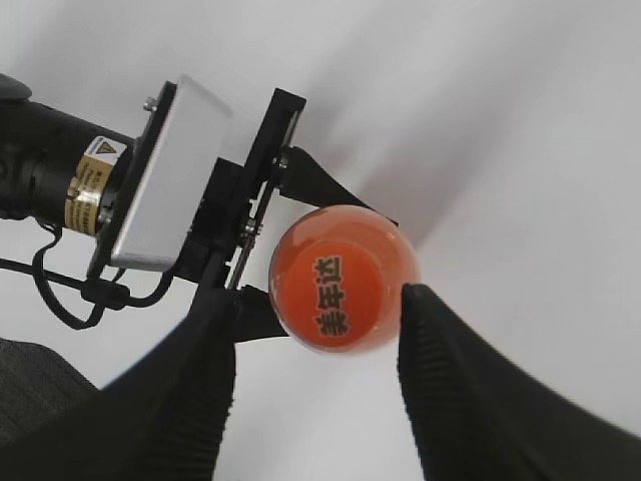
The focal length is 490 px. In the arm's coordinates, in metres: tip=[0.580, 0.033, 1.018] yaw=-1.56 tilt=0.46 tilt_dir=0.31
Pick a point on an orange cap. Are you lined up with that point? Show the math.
Orange cap: at (344, 263)
Going straight down, the gripper lands at: (324, 314)
Error right in the picture ~ 0.005 m
Error up in the picture ~ 0.014 m
Picture right, in the arm's axes = (cos(yaw), sin(yaw)) = (cos(-1.56), sin(-1.56)) = (0.011, -1.000)
Picture up, in the arm's axes = (-sin(yaw), cos(yaw)) = (1.000, 0.011)
Move = error right * picture right + error up * picture up = 0.005 * (0.011, -1.000) + 0.014 * (1.000, 0.011) = (0.014, -0.005) m
Goal = tip + move = (0.580, 0.033) + (0.014, -0.005) = (0.594, 0.028) m
Distance to move = sqrt(0.014**2 + (-0.005)**2) = 0.015 m
Lined up (within 0.02 m)? 0.015 < 0.02, so yes
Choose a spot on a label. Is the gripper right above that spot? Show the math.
Label: at (96, 164)
Going straight down, the gripper lands at: (324, 314)
Error right in the picture ~ -0.118 m
Error up in the picture ~ 0.054 m
Picture right, in the arm's axes = (cos(yaw), sin(yaw)) = (cos(-1.56), sin(-1.56)) = (0.011, -1.000)
Picture up, in the arm's axes = (-sin(yaw), cos(yaw)) = (1.000, 0.011)
Move = error right * picture right + error up * picture up = -0.118 * (0.011, -1.000) + 0.054 * (1.000, 0.011) = (0.053, 0.119) m
Goal = tip + move = (0.580, 0.033) + (0.053, 0.119) = (0.633, 0.152) m
Distance to move = sqrt(0.053**2 + 0.119**2) = 0.130 m
Lined up (within 0.02 m)? 0.130 >= 0.02, so no
